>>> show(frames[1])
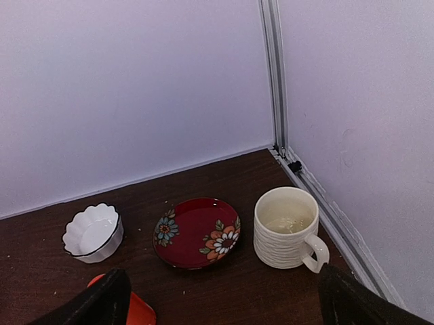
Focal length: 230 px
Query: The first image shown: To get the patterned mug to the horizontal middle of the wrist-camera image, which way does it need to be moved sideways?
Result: left
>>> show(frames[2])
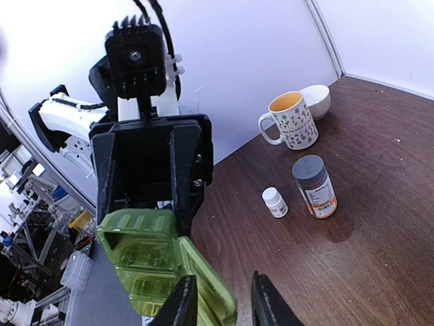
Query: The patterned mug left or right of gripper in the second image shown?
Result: right
